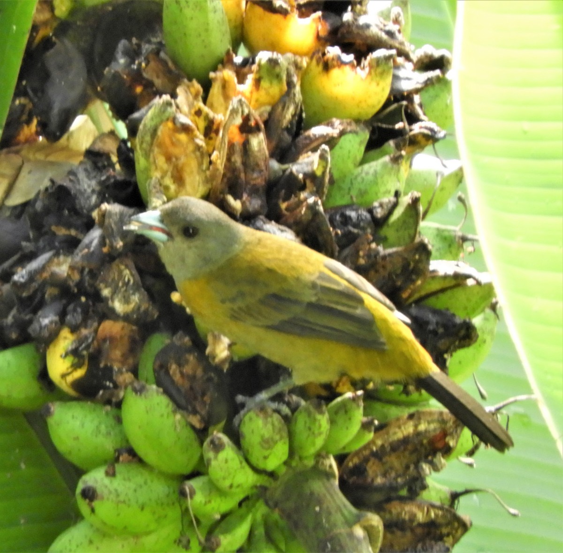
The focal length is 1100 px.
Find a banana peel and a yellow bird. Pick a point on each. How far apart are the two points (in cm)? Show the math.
Banana peel: at (345, 86), depth ~ 39.6 cm
Yellow bird: at (297, 306), depth ~ 42.8 cm
Gap across the image ~ 8.2 cm
Depth gap = 42.8 - 39.6 = 3.2 cm
Distance = sqrt(gap across the image**2 + depth gap**2) = sqrt(8.2**2 + 3.2**2) = 8.8 cm
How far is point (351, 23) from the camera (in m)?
0.40
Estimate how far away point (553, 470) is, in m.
0.44
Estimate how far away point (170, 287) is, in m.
0.38
